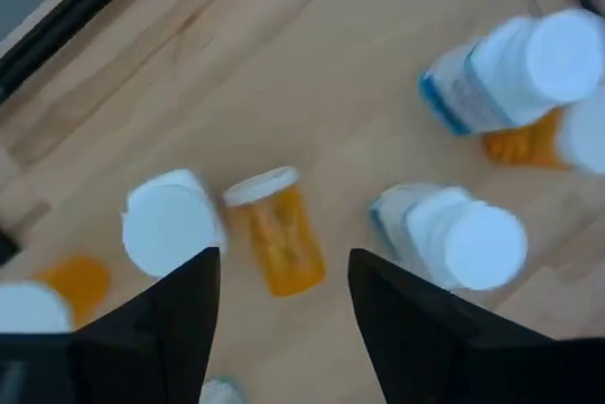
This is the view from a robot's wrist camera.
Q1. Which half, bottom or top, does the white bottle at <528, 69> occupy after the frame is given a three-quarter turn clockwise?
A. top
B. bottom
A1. A. top

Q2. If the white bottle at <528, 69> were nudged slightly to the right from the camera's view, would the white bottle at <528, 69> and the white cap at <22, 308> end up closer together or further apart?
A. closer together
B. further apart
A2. B. further apart

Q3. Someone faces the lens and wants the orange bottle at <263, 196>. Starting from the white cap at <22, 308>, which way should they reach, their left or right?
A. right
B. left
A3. B. left

